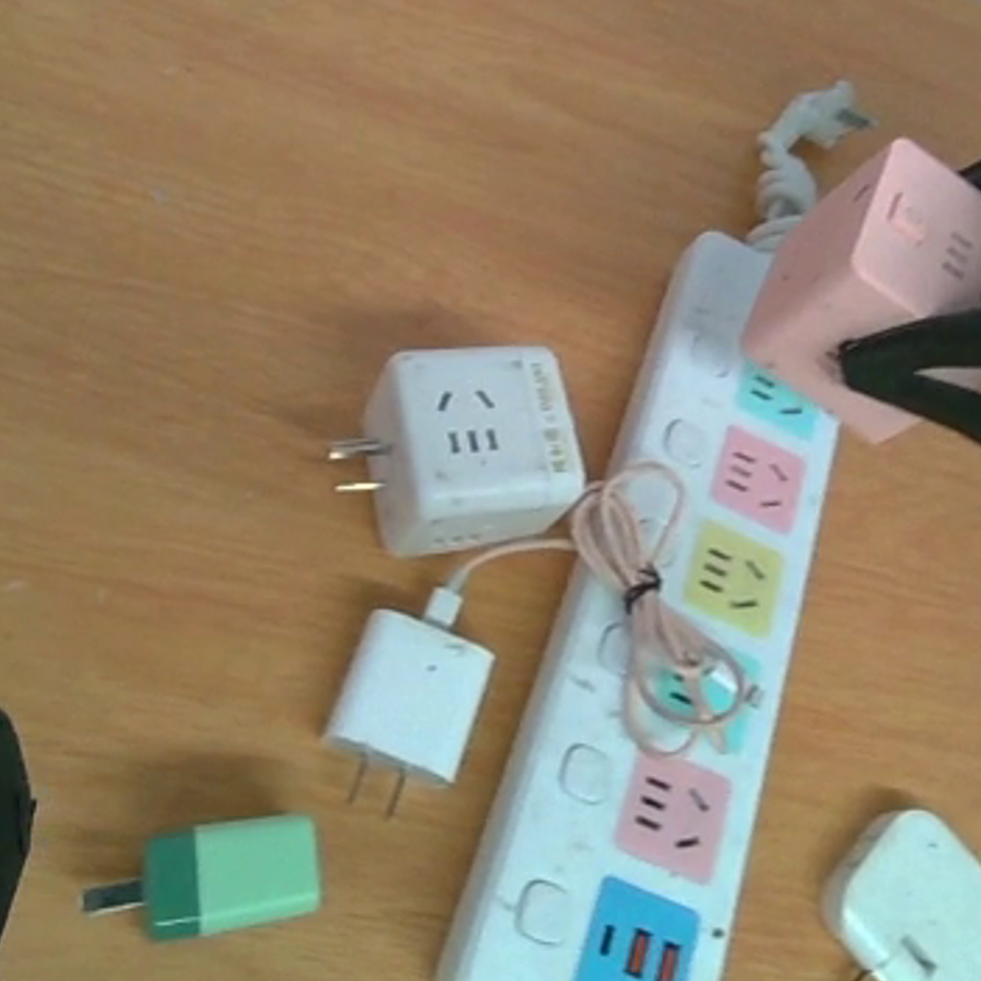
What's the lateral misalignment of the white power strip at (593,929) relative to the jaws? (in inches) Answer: 0.7in to the right
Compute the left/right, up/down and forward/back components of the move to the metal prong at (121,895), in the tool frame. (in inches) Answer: 4.3in to the left; 6.9in down; 5.0in forward
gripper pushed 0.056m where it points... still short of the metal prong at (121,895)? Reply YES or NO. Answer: YES
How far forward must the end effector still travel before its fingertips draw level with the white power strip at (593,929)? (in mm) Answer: 147mm
